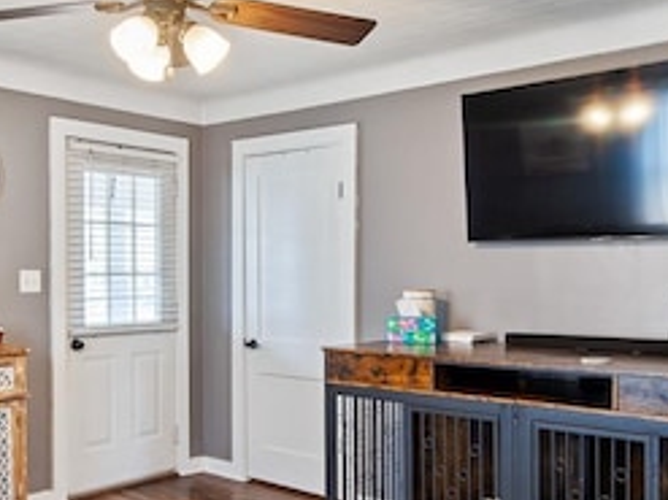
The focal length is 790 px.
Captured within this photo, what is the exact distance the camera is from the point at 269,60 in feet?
13.6

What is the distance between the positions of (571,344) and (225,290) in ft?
7.41

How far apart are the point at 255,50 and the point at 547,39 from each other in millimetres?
1389

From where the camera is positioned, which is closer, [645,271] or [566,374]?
[566,374]

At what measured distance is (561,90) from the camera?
3.59 meters

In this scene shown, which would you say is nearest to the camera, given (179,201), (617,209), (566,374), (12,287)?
(566,374)

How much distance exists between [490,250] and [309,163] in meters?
1.26

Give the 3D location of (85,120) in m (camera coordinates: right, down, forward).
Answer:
(-1.45, -0.75, 4.47)

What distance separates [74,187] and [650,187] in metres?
2.99

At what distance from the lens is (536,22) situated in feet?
11.9

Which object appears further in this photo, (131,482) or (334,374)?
(131,482)

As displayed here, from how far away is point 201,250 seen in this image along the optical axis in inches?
202

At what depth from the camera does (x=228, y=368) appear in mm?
4983

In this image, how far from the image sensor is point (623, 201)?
136 inches

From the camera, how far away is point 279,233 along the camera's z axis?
4.78 meters

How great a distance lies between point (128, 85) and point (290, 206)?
3.97ft

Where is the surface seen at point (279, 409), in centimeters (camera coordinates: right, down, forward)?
(-35, 99, 478)

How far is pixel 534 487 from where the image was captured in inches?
116

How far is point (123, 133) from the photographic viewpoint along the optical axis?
15.3ft

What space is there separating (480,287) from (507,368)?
1.02m

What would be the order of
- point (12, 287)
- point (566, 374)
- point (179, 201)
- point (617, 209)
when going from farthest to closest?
point (179, 201) → point (12, 287) → point (617, 209) → point (566, 374)

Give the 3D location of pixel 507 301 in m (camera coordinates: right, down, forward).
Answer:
(0.83, 0.26, 3.91)
